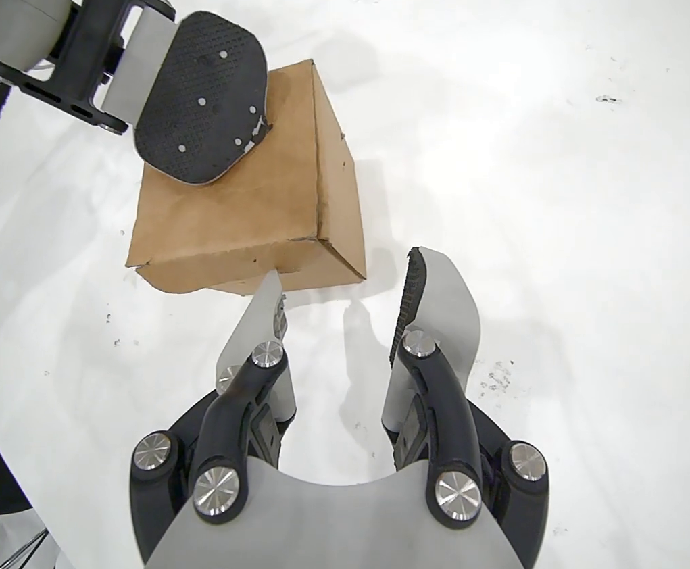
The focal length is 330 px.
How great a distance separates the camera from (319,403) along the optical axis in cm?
18.8

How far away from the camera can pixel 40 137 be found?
11.62 inches

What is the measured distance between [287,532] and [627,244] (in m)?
0.19

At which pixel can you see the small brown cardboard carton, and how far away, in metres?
[255,220], 0.117 metres

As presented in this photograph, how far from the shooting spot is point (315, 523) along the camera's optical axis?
5.6 cm

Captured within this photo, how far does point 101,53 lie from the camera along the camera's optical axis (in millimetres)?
101

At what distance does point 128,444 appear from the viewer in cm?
21.9

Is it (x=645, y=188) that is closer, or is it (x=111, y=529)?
(x=645, y=188)

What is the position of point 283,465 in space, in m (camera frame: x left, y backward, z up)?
(0.037, -0.189, -0.105)

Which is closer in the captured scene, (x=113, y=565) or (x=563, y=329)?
(x=563, y=329)

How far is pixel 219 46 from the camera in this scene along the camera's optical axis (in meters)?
0.11

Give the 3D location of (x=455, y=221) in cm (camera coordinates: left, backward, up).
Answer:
(-6.0, -18.1, 3.5)

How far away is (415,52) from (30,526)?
5.529 feet

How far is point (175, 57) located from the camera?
10.6 centimetres

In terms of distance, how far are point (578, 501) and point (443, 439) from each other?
144mm

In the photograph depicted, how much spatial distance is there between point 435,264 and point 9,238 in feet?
1.27

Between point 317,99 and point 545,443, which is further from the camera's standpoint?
point 545,443

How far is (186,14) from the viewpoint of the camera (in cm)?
26.1
